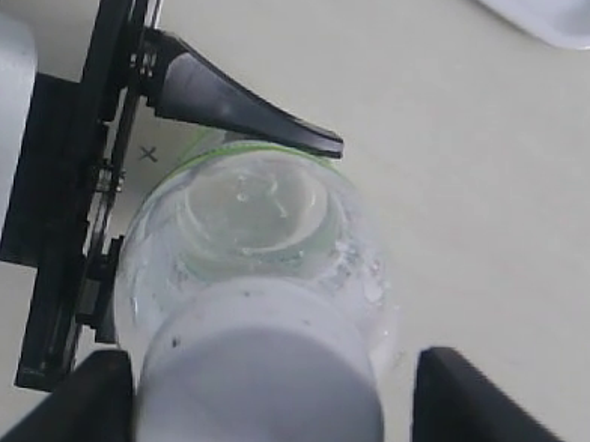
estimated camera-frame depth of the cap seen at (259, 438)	10.3 centimeters
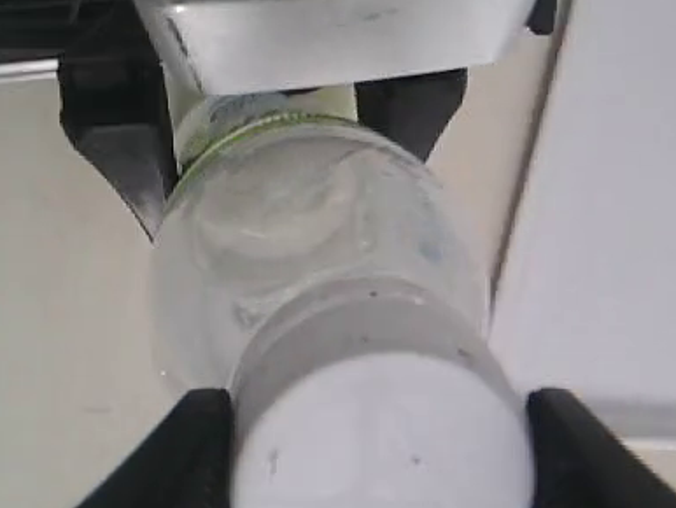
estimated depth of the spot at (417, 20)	16.0 centimeters
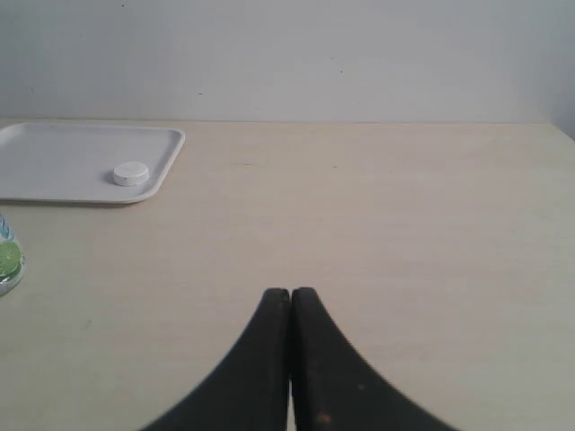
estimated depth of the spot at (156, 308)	36.5 centimeters
